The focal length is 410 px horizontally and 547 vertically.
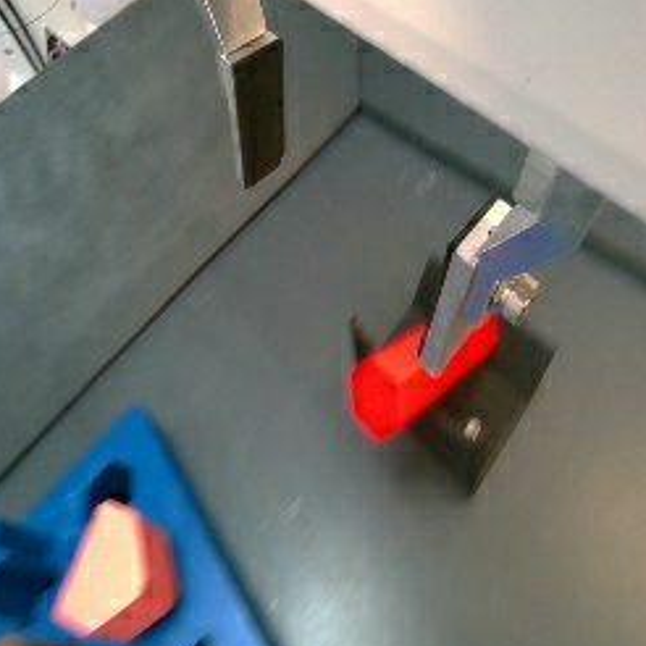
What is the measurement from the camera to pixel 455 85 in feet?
0.244

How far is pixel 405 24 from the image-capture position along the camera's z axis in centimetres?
7.7

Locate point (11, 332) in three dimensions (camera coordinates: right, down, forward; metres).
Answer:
(-0.306, 0.007, 0.393)

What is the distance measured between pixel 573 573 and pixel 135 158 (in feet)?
1.578

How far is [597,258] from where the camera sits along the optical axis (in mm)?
393

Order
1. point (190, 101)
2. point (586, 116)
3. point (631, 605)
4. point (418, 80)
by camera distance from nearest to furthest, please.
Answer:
point (586, 116)
point (631, 605)
point (190, 101)
point (418, 80)

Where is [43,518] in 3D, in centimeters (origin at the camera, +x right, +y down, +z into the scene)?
(-22.1, 11.6, 31.5)

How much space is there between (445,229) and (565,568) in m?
0.256

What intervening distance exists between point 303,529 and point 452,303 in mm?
257

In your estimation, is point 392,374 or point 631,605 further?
point 631,605

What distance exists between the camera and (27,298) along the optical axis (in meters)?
0.397

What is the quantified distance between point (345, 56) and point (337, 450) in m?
0.380

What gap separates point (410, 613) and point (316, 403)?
0.487 ft

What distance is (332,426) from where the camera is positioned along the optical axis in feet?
1.195

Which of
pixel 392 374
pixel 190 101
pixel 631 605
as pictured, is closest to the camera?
pixel 392 374

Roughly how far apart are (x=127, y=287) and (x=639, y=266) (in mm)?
497

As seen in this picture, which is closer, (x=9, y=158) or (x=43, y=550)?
(x=43, y=550)

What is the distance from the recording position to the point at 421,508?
0.323 m

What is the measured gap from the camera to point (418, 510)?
0.322 m

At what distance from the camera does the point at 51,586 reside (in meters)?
0.291

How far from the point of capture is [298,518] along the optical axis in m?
0.334

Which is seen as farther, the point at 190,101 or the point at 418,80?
the point at 418,80

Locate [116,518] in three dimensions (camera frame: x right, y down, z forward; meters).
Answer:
(-0.129, 0.092, 0.252)
